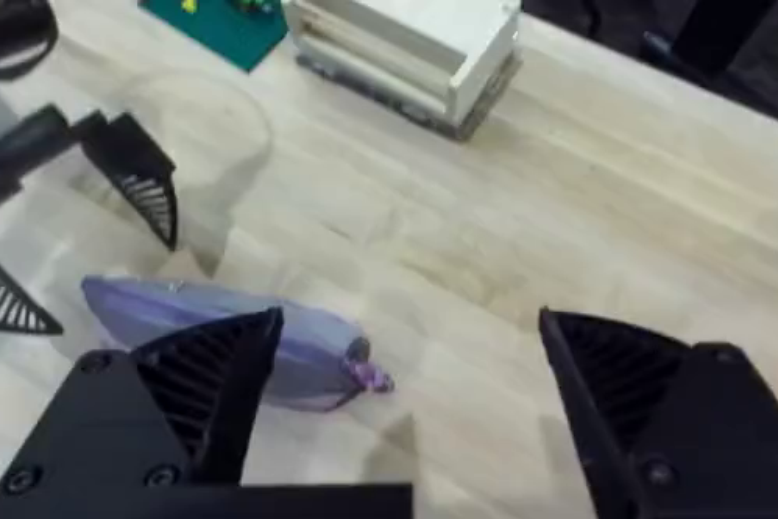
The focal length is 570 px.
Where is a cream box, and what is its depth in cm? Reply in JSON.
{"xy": [407, 45], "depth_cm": 51.0}
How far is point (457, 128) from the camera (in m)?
0.546
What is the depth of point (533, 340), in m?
0.486
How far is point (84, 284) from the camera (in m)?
0.419
